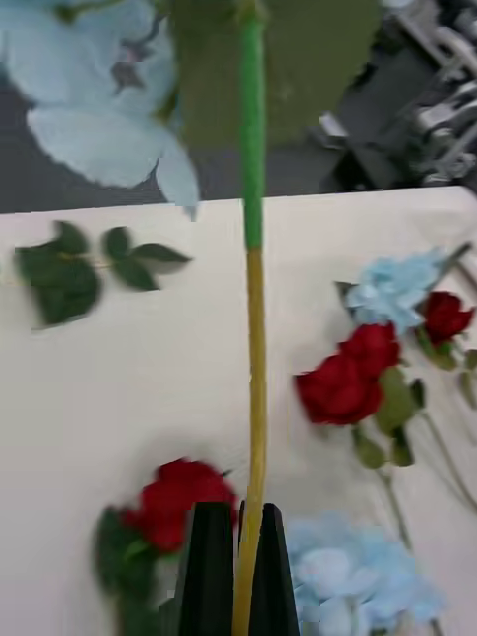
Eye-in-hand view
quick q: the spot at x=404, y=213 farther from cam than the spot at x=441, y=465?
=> Yes
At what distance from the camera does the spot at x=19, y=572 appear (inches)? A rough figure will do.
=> Approximately 10 in
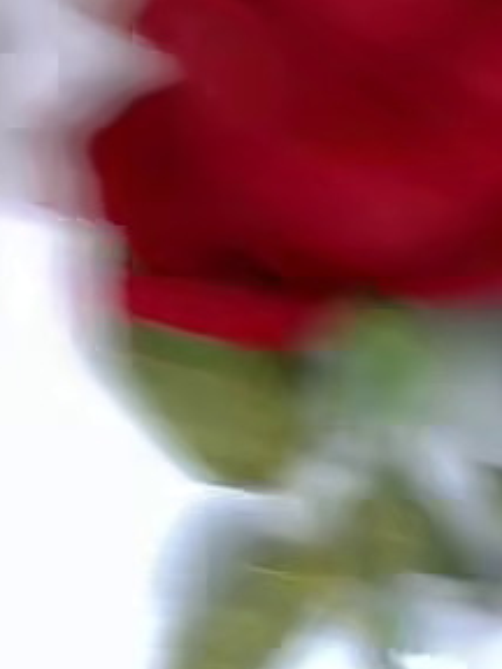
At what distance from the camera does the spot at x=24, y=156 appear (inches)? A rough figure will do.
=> Approximately 6 in
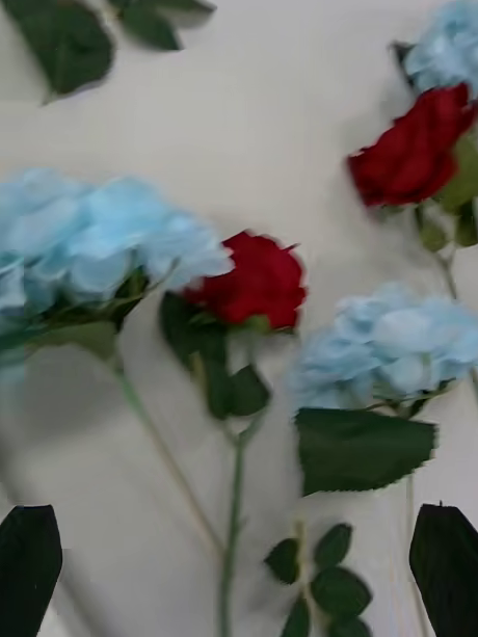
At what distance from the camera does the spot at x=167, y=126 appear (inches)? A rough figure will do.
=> Approximately 13 in
